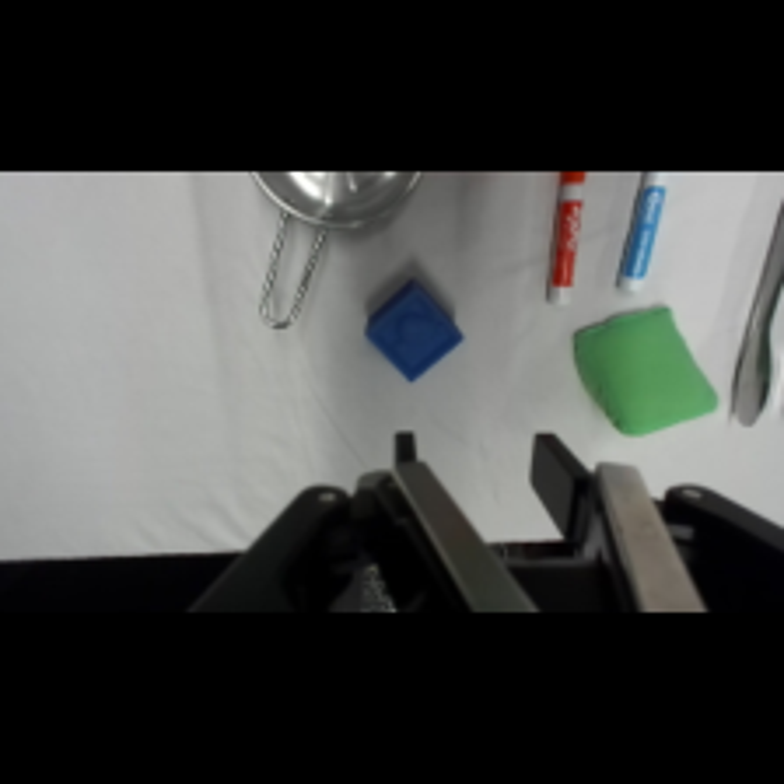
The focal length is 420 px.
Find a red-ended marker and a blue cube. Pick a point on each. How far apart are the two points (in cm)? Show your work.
Red-ended marker: at (565, 236), depth ≈ 34.5 cm
Blue cube: at (414, 330), depth ≈ 33.3 cm
Offset across the image ≈ 14.7 cm
Depth offset = 34.5 - 33.3 = 1.2 cm
Distance = √(offset across the image² + depth offset²) = √(14.7² + 1.2²) = 14.7 cm
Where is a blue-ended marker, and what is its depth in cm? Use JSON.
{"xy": [642, 232], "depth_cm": 34.5}
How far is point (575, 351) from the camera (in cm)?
38.8
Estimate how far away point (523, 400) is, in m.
0.410
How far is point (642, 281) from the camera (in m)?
0.358
